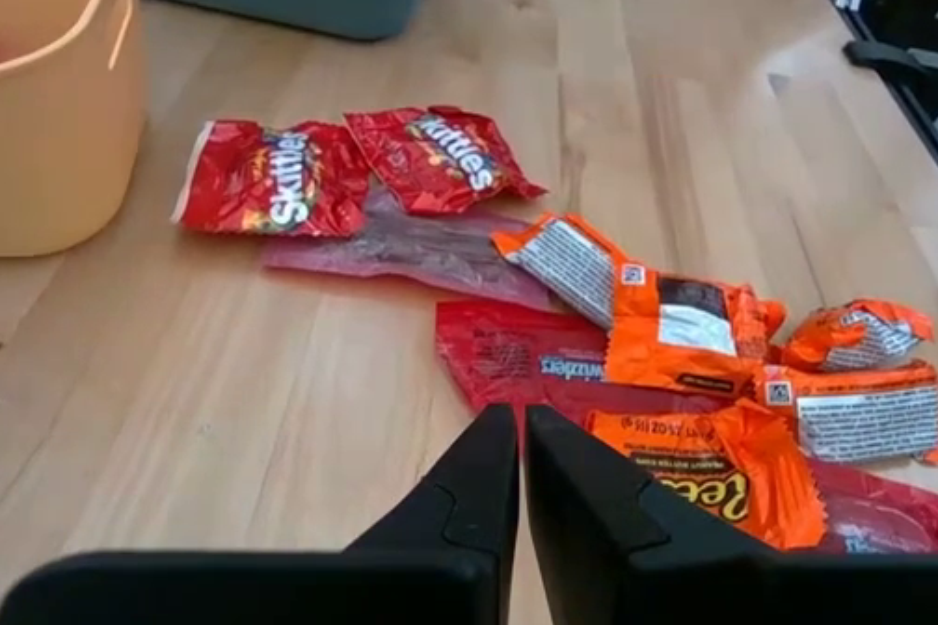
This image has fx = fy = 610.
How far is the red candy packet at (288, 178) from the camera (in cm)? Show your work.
Real size ≈ 7.2 cm
Opposite edges: (187, 178), (367, 178)
Size in pixels = 367 - 187 = 180 px
Distance from the camera = focal length × real size / size in pixels = 610 × 7.2 / 180 = 24.4 cm
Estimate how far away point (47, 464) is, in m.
0.173
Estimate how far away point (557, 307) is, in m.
0.235
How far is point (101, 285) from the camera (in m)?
0.213
